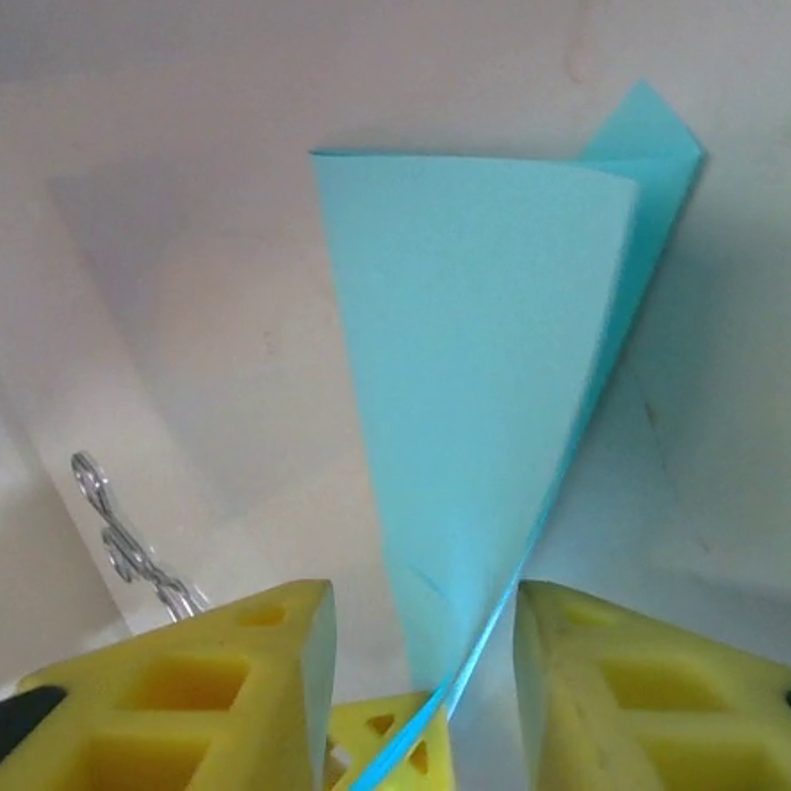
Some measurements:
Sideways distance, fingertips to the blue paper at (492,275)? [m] 0.011 to the right
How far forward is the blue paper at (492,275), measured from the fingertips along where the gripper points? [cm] 4.6
